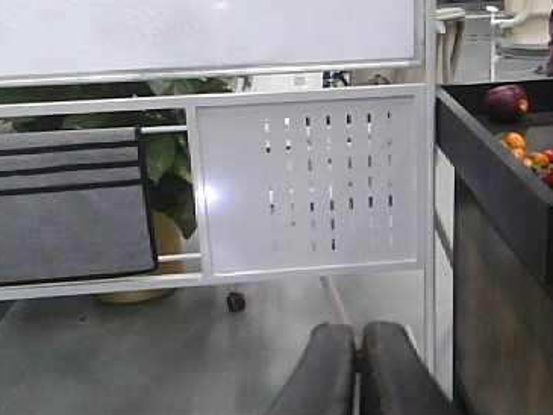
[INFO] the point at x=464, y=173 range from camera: 1.24 meters
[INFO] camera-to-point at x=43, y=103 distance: 1.39 meters
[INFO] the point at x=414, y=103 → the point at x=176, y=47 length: 0.45 meters
